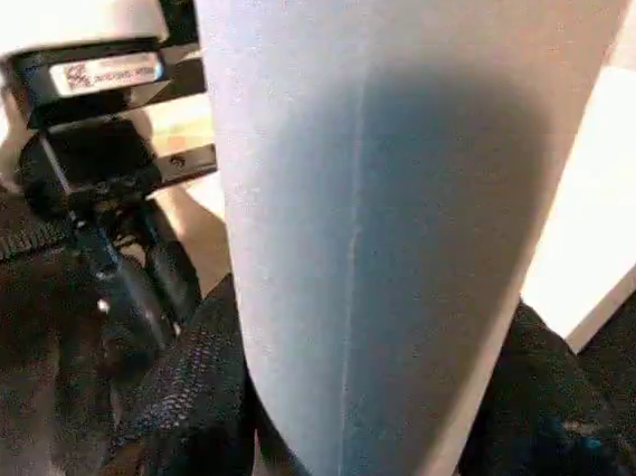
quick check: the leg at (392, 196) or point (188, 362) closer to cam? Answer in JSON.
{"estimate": "leg at (392, 196)"}
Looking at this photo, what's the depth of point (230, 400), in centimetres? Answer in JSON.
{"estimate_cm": 6.7}
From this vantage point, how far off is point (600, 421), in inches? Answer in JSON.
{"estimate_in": 2.5}
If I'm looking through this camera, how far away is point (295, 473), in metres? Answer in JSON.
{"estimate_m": 0.072}
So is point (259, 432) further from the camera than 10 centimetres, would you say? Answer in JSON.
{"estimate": false}
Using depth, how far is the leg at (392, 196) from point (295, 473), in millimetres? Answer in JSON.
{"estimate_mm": 51}
